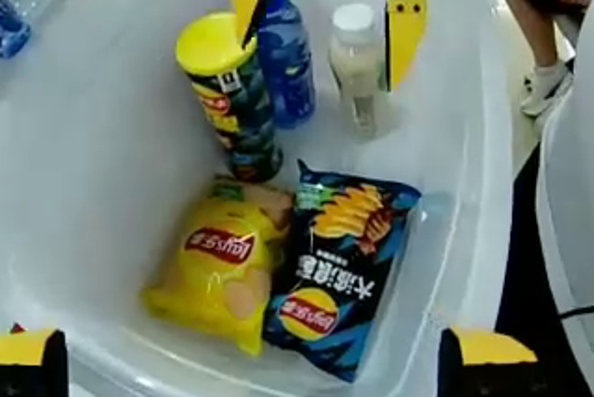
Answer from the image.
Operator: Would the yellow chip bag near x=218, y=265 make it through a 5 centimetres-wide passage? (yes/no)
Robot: No.
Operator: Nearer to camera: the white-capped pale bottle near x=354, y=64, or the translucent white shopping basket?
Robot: translucent white shopping basket
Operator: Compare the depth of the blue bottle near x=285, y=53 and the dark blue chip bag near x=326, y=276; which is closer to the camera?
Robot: dark blue chip bag
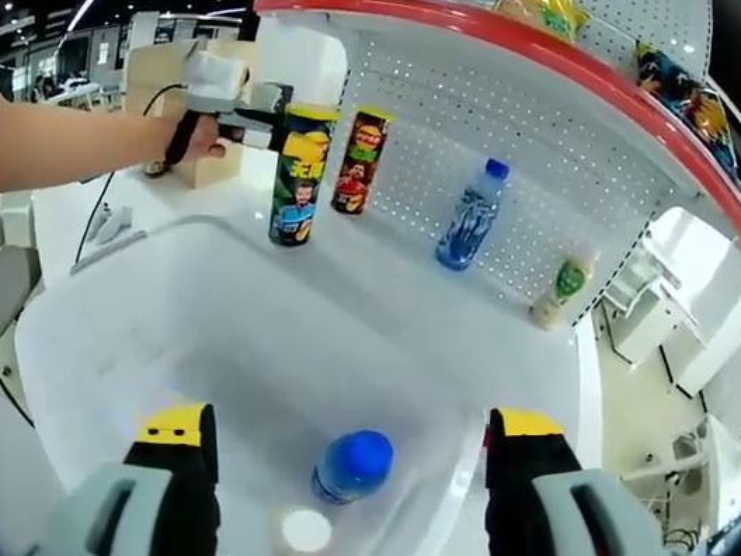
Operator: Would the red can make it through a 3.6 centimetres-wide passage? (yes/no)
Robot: No.
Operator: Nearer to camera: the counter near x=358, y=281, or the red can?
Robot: counter
